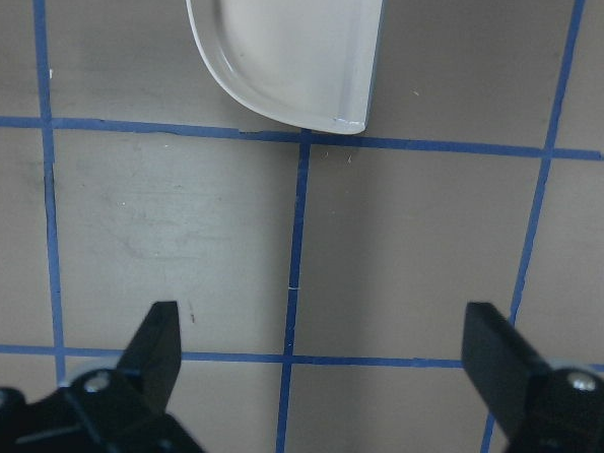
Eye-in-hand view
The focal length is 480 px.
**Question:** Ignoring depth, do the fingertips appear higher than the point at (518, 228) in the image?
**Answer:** No.

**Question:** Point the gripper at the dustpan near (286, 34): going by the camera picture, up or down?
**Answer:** Move up in the image.

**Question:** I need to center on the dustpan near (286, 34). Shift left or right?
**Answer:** Hmm, left.

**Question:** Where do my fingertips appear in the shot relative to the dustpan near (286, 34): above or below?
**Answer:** In the shot, the fingertips are below the dustpan near (286, 34).

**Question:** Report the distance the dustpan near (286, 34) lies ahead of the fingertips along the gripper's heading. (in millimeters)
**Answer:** The dustpan near (286, 34): 292 mm.

